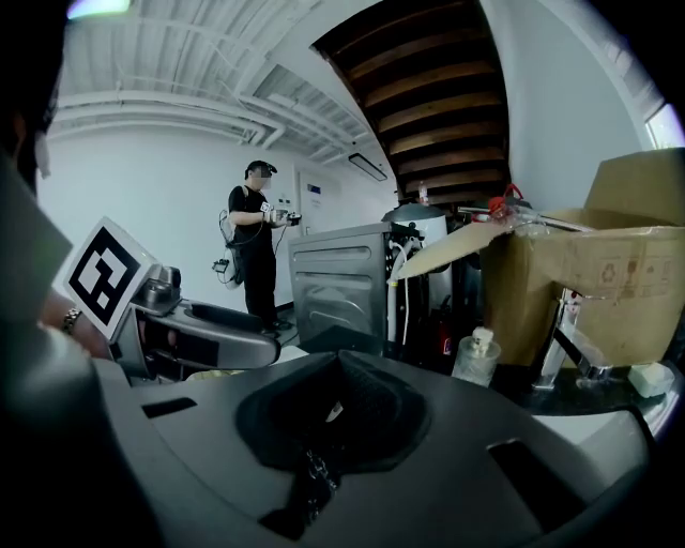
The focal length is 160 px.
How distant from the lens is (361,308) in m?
0.550

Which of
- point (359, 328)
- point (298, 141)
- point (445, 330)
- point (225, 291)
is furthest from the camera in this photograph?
point (298, 141)

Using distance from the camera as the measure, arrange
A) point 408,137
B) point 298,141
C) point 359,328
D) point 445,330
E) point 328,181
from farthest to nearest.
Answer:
point 328,181
point 298,141
point 408,137
point 445,330
point 359,328

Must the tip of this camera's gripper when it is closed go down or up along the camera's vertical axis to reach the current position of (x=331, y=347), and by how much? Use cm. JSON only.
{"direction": "down", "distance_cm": 13.0}

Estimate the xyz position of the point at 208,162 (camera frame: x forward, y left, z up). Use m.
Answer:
(1.238, 1.441, 1.168)

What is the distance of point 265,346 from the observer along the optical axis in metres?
0.110

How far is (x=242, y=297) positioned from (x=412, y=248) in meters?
1.862

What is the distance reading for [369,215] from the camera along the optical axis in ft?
11.627

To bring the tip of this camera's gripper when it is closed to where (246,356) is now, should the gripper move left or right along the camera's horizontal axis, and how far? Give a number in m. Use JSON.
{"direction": "left", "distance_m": 0.062}

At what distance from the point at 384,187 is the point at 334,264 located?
4.324m

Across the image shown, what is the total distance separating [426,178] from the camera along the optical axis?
1652 millimetres

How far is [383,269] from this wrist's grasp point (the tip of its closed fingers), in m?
0.402

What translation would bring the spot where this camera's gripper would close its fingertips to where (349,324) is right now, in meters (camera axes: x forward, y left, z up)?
(0.489, -0.034, -0.154)

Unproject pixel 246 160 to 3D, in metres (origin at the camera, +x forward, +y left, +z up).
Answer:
(1.565, 1.159, 1.343)

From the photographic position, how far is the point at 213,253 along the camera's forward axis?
1438 millimetres

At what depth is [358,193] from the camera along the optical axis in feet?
10.517

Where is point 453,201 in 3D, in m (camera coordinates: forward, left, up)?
(1.703, -1.391, 0.864)

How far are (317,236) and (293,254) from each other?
0.187m

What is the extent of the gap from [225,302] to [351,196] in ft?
9.192

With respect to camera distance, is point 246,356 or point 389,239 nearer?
point 246,356

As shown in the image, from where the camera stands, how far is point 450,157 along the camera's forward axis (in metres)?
1.280

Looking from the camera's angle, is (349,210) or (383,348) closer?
(383,348)

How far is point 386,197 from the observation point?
4171 mm

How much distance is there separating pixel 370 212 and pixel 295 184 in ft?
6.431

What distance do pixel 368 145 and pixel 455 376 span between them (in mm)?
3125

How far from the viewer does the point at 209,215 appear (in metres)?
1.358
